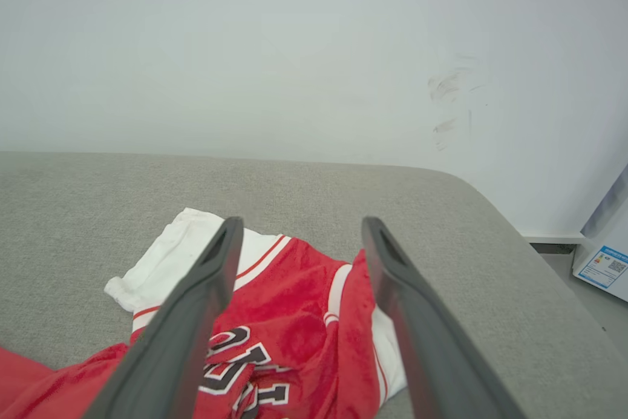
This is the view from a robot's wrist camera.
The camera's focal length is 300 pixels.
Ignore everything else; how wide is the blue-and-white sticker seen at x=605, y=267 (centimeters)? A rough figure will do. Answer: 10
